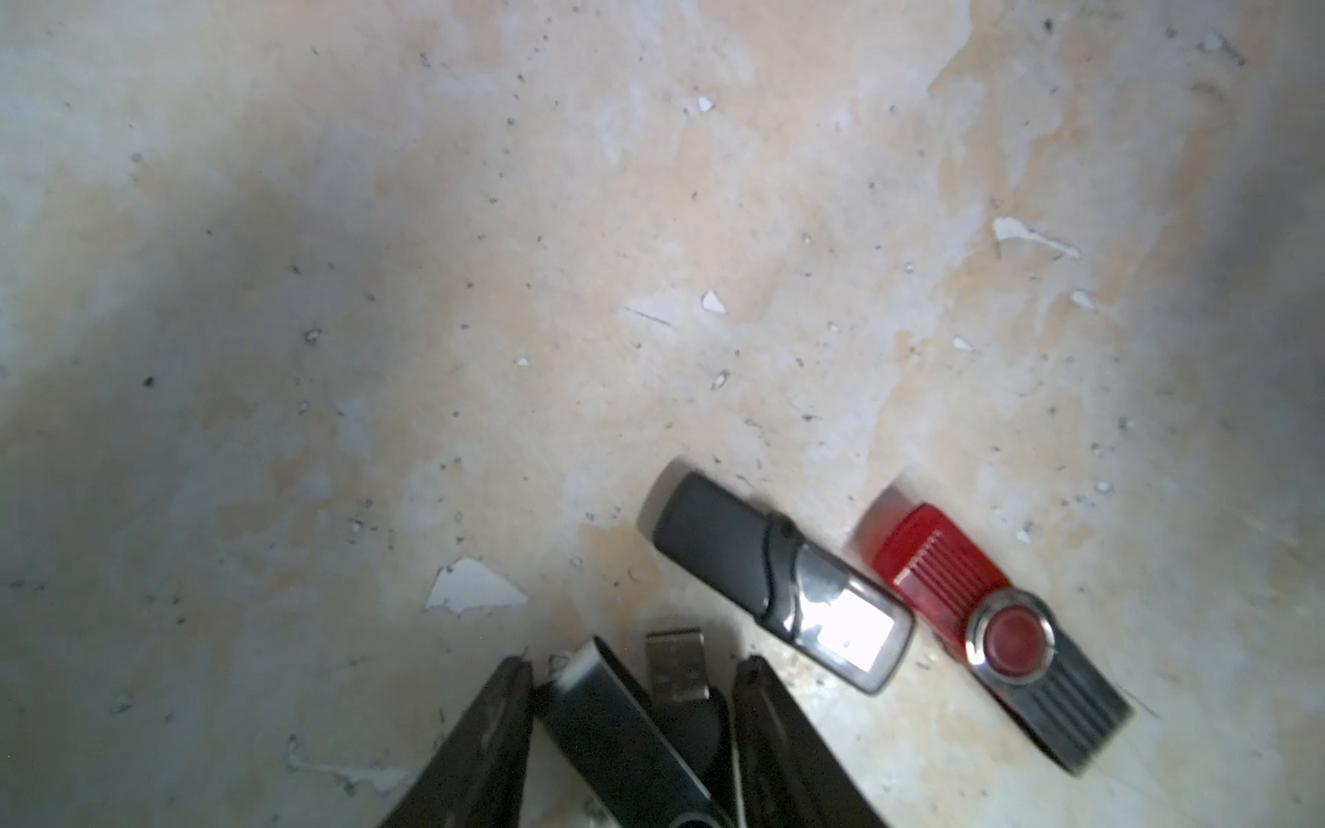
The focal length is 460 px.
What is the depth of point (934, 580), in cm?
8.9
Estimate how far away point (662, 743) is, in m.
0.084
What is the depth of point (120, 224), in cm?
10.0
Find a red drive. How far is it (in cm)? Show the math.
Position in the image: (996, 625)
Opposite edges: (968, 667), (1039, 599)
Span in pixels = √((1039 - 968)² + (667 - 599)²) = 98 px
Actual span ≈ 1.8 cm
Distance = focal length × actual span / span in pixels = 460 × 1.8 / 98 = 8.4 cm
